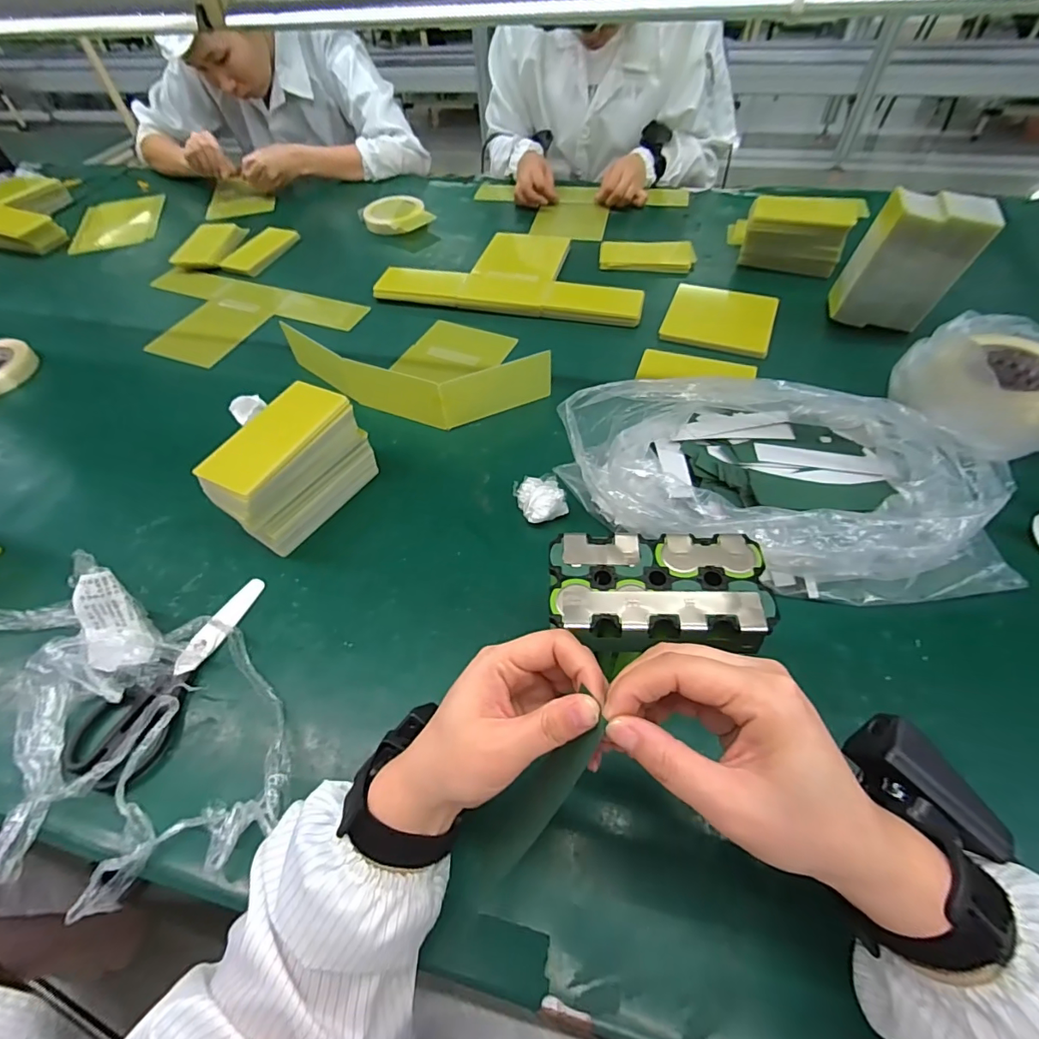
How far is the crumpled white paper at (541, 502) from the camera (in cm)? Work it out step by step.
Edges: (528, 476), (543, 523)
Real size across the line of sight ≈ 5.2 cm
Size in pixels = sqrt((543 - 528)^2 + (523 - 476)^2) = 49 px
Focal length ≈ 490 px
Depth = focal length * real size / size in pixels = 490 * 5.2 / 49 = 52.0 cm
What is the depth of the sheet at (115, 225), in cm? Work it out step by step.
Edges: (68, 253), (164, 196)
Real size across the line of sight ≈ 24.1 cm
Size in pixels = sqrt((164 - 68)^2 + (253 - 196)^2) = 112 px
Depth = focal length * real size / size in pixels = 490 * 24.1 / 112 = 105.4 cm
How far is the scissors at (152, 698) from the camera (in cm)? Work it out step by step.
Edges: (64, 756), (263, 591)
Real size across the line of sight ≈ 22.8 cm
Size in pixels = sqrt((263 - 64)^2 + (756 - 591)^2) = 259 px
Depth = focal length * real size / size in pixels = 490 * 22.8 / 259 = 43.1 cm
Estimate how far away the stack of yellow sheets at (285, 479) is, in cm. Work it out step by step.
Edges: (224, 512), (348, 400)
Real size across the line of sight ≈ 17.5 cm
Size in pixels = sqrt((348 - 224)^2 + (512 - 400)^2) = 167 px
Depth = focal length * real size / size in pixels = 490 * 17.5 / 167 = 51.3 cm
